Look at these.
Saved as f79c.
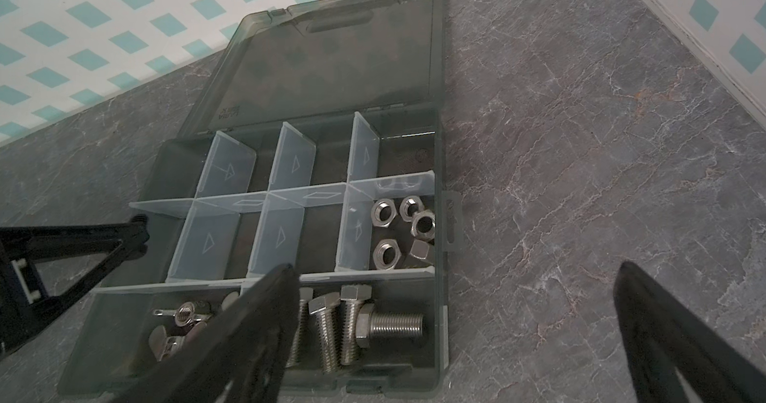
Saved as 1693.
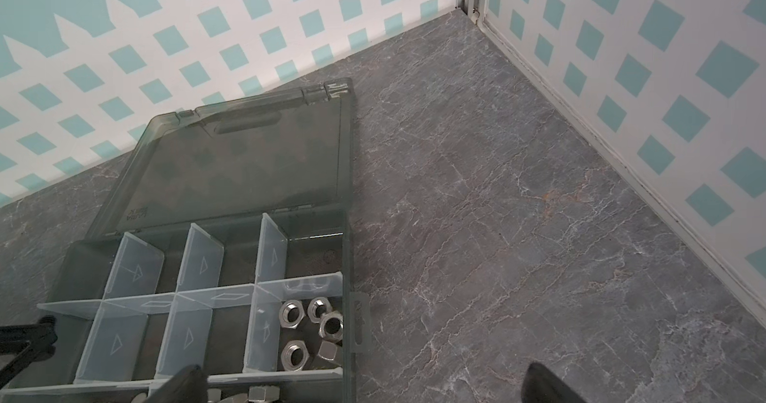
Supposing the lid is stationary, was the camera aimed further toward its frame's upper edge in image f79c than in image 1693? no
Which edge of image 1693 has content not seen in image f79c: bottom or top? top
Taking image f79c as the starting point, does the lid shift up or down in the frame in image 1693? down
